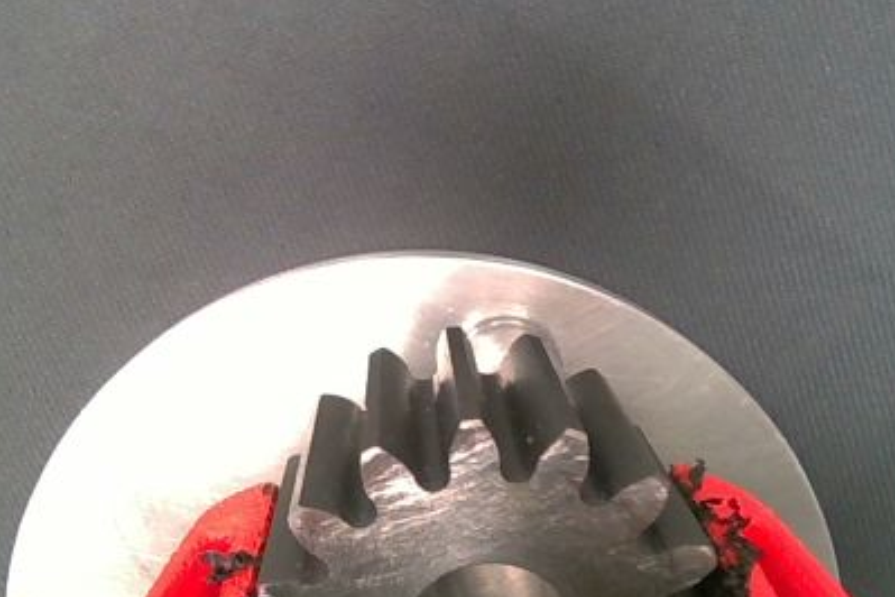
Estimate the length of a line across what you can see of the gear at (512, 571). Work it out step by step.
True size: about 3.9 cm
Edge pixels: (262, 579), (711, 565)
Apparent size = sqrt((711 - 262)^2 + (579 - 565)^2) = 449 px
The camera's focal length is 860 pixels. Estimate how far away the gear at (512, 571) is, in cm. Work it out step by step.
Distance from the camera = focal length * true size / apparent size = 860 * 3.9 / 449 = 7.5 cm
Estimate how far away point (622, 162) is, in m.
0.132
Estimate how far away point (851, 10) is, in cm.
12.7
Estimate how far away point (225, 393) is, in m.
0.132
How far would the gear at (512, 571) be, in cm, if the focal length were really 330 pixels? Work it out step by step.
Distance from the camera = focal length * true size / apparent size = 330 * 3.9 / 449 = 2.9 cm
